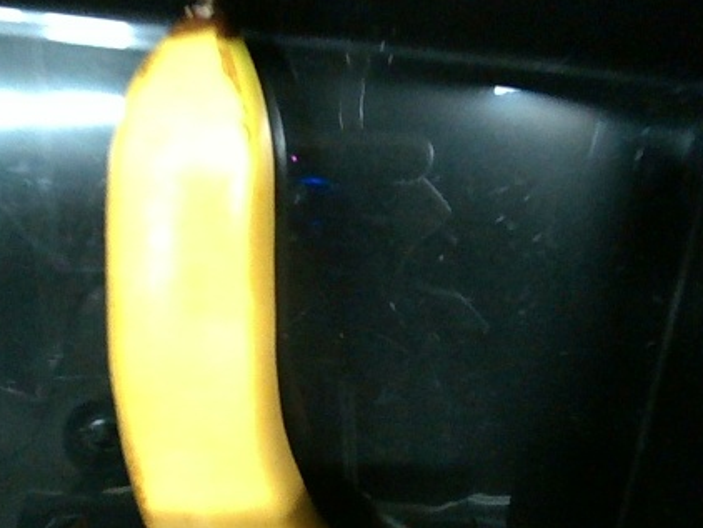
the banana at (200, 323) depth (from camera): 5 in.
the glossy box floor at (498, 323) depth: 7 in.
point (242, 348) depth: 5 in.
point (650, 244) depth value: 7 in.
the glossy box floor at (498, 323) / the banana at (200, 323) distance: 3 in.
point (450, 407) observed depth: 7 in.
